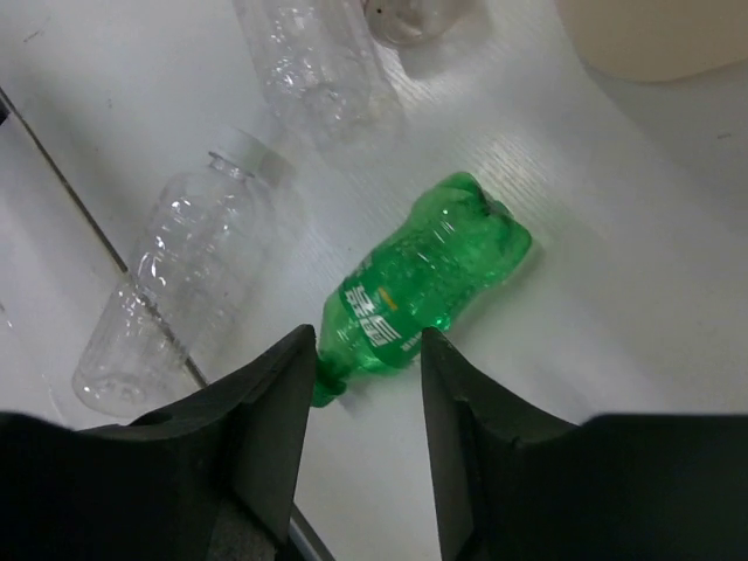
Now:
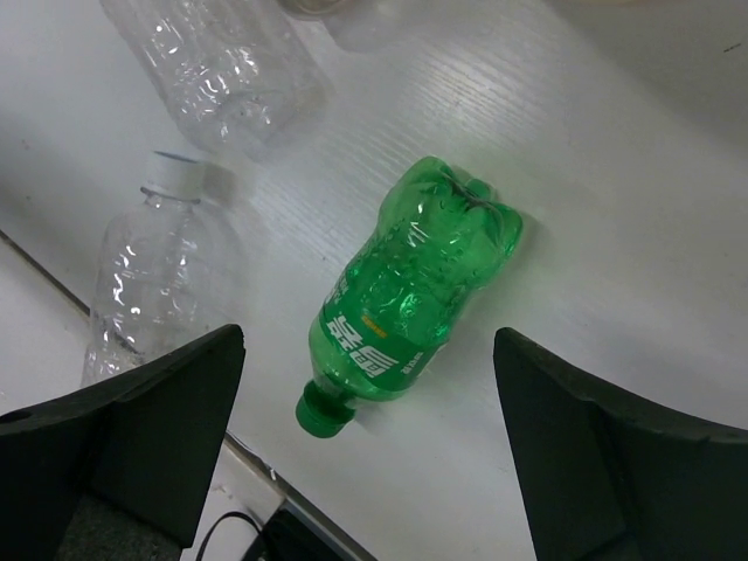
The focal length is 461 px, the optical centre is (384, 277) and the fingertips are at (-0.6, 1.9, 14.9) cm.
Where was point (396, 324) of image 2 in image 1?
[408, 300]
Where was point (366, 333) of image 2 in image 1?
[379, 304]
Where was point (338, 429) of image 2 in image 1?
[328, 400]
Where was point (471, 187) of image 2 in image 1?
[494, 203]
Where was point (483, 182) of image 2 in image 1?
[503, 205]
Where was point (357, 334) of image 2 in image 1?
[371, 304]
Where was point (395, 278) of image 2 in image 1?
[417, 260]
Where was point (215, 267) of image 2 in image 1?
[250, 239]
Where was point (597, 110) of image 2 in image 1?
[611, 163]
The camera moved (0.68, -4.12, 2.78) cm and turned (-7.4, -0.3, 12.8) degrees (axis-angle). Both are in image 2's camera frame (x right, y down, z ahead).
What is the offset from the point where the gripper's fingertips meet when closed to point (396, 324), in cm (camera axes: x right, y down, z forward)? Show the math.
In image 1: (408, 300)
Lens distortion: small
With the camera's turn undone = (408, 300) rotated by (7.4, 0.3, -12.8) degrees = (408, 235)
Shift in y = 235 - 324 = -89 px
Pixels from centre = 235 - 277 = -42 px
Depth = (focal length × move down - pixels from centre × move ahead) / shift = (461 × (-4.12) - (-42) × 2.78) / (-89) = (-1899.32 - (-116.76)) / (-89) = -1782.56 / (-89) = 20.0 cm
Right of the camera = (x - centre x) × depth / focal length = (396 - 384) × 20.0 / 461 = 0.5 cm
Down from the camera = (y - centre y) × depth / focal length = (324 - 277) × 20.0 / 461 = 2.0 cm
Offset = (right, down, depth) - fingertips = (0.5, 2.0, 20.0) - (-0.6, 1.9, 14.9) = (1.1, 0.1, 5.1) cm
Between the fingers? no
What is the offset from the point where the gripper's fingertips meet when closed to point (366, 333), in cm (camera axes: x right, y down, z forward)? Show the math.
In image 1: (379, 304)
Lens distortion: small
With the camera's turn undone = (379, 304) rotated by (7.4, 0.3, -12.8) degrees = (381, 245)
Shift in y = 245 - 333 = -88 px
Pixels from centre = 245 - 277 = -32 px
Depth = (focal length × move down - pixels from centre × move ahead) / shift = (461 × (-4.12) - (-32) × 2.78) / (-88) = (-1899.32 - (-88.96)) / (-88) = -1810.36 / (-88) = 20.6 cm
Right of the camera = (x - centre x) × depth / focal length = (366 - 384) × 20.6 / 461 = -0.8 cm
Down from the camera = (y - centre y) × depth / focal length = (333 - 277) × 20.6 / 461 = 2.5 cm
Offset = (right, down, depth) - fingertips = (-0.8, 2.5, 20.6) - (-0.6, 1.9, 14.9) = (-0.2, 0.6, 5.7) cm
Between the fingers? no
